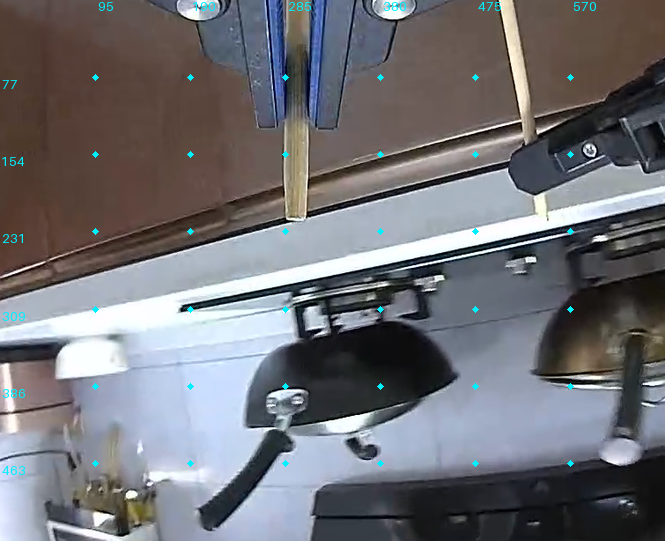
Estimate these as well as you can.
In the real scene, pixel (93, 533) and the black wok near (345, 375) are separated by 974 mm, point to point.
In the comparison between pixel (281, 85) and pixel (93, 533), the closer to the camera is pixel (281, 85).
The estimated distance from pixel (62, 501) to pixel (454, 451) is 1195 mm.
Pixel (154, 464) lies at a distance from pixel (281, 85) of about 1388 mm.
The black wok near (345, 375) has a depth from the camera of 685 mm.
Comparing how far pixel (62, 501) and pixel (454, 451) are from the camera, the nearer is pixel (454, 451).
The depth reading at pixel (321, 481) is 1108 mm.
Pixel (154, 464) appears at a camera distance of 1299 mm.
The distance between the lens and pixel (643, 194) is 367 mm.
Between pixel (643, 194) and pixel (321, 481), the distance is 936 mm.
